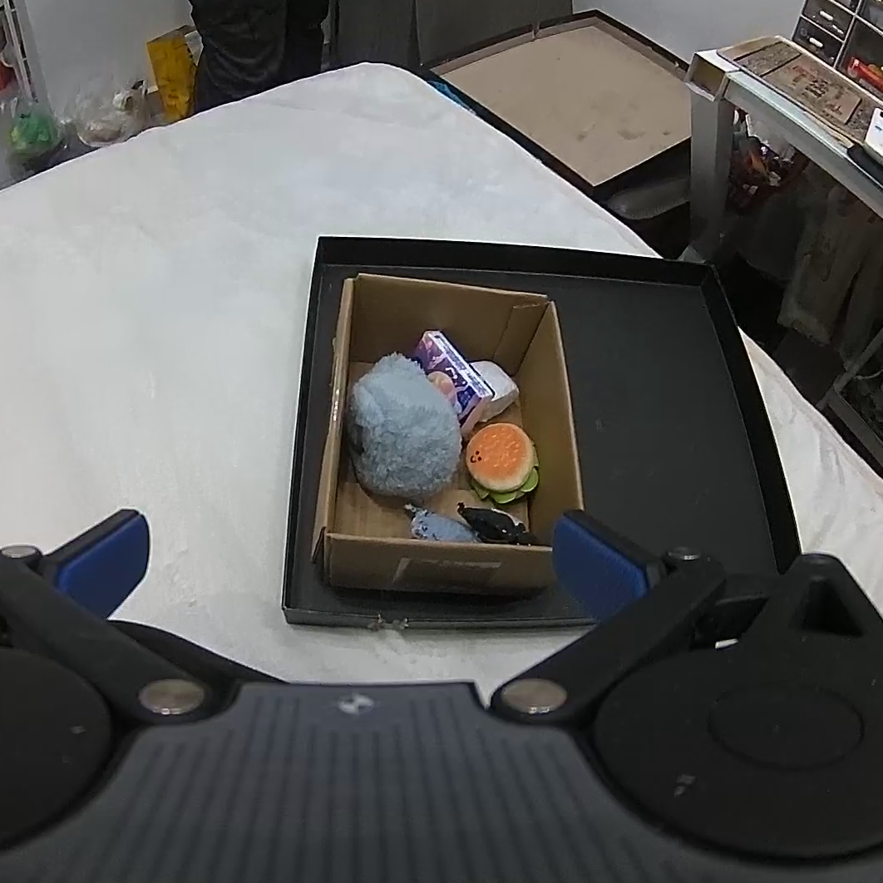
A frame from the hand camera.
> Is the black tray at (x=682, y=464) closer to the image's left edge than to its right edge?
no
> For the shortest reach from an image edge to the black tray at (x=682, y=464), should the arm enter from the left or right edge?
right
